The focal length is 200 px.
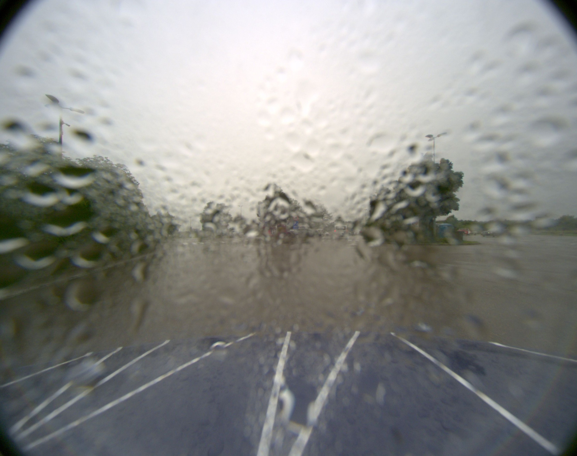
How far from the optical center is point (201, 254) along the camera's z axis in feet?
46.0

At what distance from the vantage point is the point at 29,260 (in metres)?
6.73

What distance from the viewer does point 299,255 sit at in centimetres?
1244

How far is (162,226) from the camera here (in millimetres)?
22900

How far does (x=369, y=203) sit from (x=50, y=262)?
29.8 metres

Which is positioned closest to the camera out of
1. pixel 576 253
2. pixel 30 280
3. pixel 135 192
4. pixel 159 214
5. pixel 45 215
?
pixel 30 280

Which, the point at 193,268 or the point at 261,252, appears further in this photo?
the point at 261,252

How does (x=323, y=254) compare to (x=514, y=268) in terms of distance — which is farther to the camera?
(x=323, y=254)

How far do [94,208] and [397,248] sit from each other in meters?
18.3

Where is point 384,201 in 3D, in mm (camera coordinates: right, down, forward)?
(12494, -3778, 26735)

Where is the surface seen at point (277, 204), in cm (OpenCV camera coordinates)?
(-136, -275, 2176)

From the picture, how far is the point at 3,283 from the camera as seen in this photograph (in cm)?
600

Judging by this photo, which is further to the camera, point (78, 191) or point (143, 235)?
point (143, 235)

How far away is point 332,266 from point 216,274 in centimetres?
476

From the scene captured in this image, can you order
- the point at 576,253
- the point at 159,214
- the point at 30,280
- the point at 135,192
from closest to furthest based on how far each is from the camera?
the point at 30,280
the point at 576,253
the point at 135,192
the point at 159,214

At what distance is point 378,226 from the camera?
21632 millimetres

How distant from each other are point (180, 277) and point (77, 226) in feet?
19.1

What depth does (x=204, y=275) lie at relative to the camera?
7.37 meters

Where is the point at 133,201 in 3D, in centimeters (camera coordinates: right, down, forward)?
(-1628, -301, 2111)

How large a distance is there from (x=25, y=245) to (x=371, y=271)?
11.7 m

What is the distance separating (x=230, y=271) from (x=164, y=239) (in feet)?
62.5

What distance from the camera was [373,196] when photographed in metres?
28.4

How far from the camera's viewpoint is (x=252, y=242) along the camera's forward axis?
23.1m
